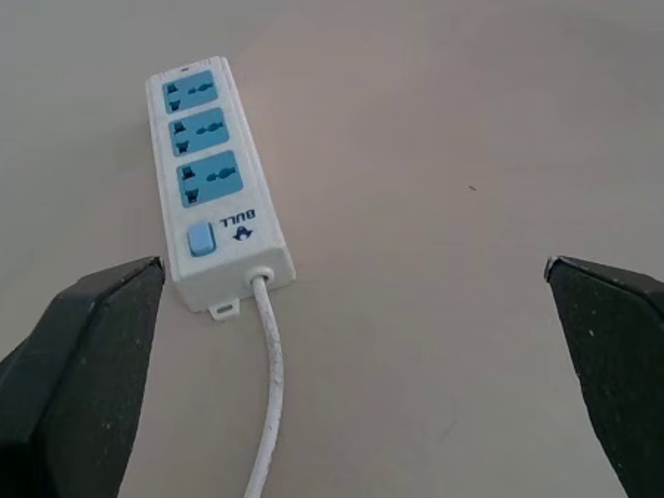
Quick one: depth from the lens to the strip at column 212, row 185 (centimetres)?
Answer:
27.5 centimetres
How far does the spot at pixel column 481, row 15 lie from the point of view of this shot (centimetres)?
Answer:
40.5 centimetres
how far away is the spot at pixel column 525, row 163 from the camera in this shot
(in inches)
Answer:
12.7 inches
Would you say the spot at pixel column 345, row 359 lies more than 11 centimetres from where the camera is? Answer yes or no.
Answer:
yes
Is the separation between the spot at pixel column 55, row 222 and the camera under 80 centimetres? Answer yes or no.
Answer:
yes
